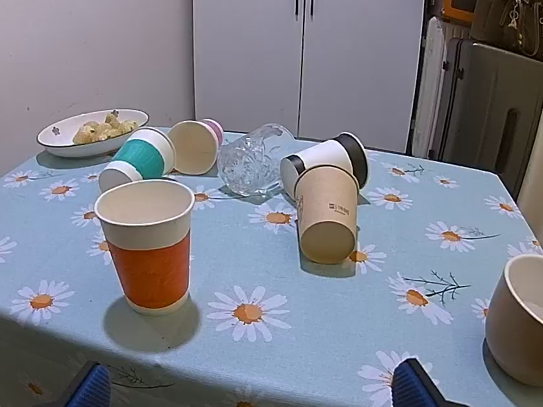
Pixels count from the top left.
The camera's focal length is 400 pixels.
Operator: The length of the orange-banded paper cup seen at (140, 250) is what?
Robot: 10.8 cm
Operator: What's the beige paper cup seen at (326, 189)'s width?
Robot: 5.5 cm
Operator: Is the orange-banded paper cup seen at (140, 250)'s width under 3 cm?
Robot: no
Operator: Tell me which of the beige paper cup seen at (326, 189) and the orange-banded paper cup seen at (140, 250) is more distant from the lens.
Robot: the beige paper cup
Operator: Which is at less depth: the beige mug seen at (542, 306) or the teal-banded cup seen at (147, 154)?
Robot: the beige mug
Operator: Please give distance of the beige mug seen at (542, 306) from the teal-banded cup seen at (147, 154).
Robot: 46.1 cm
